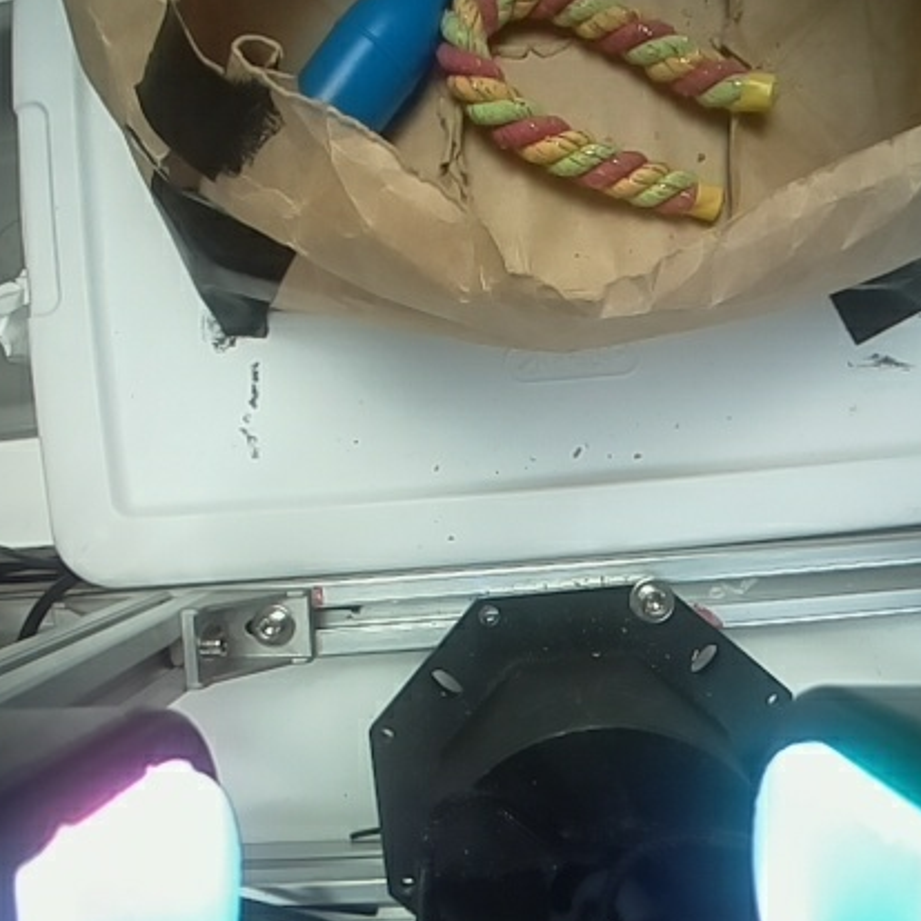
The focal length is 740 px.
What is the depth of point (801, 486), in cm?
26.9
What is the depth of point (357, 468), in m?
0.279
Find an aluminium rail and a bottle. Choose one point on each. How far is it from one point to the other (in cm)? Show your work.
Aluminium rail: pixel (902, 579), depth: about 26.6 cm
Bottle: pixel (379, 38), depth: about 25.1 cm
Gap in the image plane: about 27.1 cm
Depth gap = 26.6 - 25.1 = 1.5 cm
Total distance = sqrt(gap in the image plane^2 + depth gap^2) = sqrt(27.1^2 + 1.5^2) = 27.1 cm
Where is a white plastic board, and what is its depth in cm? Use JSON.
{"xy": [568, 446], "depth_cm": 27.5}
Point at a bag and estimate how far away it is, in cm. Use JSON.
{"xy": [523, 288], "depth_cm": 16.5}
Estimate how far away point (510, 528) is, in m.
0.275
